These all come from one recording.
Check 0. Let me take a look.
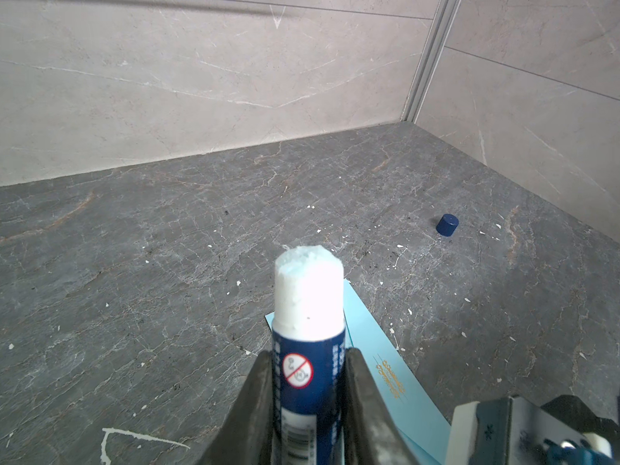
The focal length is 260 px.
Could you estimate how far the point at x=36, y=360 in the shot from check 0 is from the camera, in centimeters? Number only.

23.6

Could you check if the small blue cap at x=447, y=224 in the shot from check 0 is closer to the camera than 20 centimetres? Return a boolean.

false

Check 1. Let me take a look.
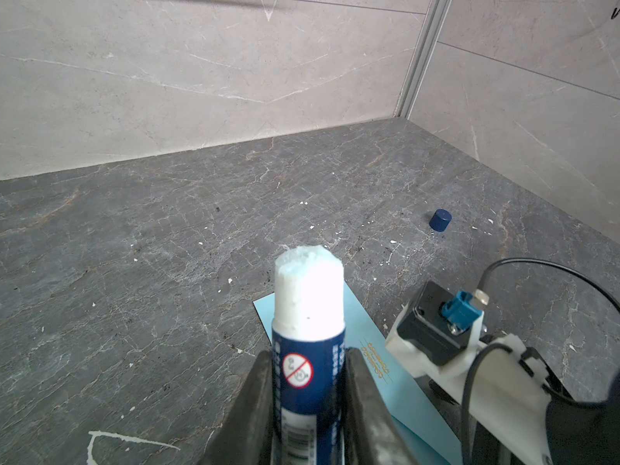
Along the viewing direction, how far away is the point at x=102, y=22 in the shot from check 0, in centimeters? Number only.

34.5

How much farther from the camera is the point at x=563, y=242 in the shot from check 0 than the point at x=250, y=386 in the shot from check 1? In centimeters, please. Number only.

36.7

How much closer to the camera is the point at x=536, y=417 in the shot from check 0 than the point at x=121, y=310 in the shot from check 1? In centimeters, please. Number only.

15.7

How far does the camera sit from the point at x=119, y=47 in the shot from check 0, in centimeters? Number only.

36.9

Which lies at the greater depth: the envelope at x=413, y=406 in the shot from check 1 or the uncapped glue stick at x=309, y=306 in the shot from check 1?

envelope

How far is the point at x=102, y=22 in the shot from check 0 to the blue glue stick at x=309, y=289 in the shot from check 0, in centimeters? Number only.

48.4

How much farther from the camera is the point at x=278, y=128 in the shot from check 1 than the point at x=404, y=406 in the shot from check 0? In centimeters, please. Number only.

34.6

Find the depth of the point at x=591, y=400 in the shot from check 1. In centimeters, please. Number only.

26.9

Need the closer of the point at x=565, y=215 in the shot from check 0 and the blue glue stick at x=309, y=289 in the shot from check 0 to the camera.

blue glue stick at x=309, y=289 in the shot from check 0

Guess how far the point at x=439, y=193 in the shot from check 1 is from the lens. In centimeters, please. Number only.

49.4

